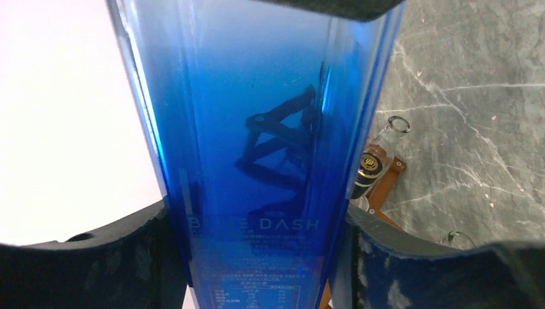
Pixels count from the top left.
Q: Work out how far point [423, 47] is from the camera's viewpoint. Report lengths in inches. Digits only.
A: 15.8
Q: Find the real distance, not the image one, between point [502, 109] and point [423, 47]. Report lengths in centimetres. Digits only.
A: 16.0
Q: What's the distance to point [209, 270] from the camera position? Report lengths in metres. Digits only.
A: 0.103
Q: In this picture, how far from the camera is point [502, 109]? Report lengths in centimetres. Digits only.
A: 28.6
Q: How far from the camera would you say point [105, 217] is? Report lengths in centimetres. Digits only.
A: 55.8
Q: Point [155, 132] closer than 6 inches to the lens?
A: yes
